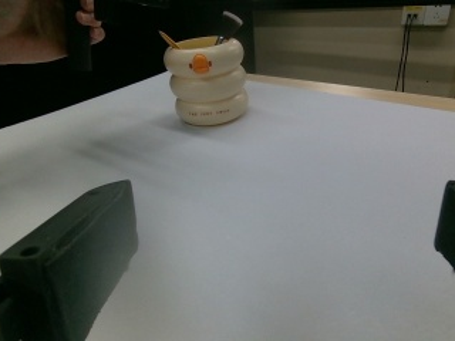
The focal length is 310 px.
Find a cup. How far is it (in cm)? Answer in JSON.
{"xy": [205, 81], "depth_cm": 37.5}
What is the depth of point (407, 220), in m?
0.230
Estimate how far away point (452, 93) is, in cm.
132.7
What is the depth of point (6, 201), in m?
0.309
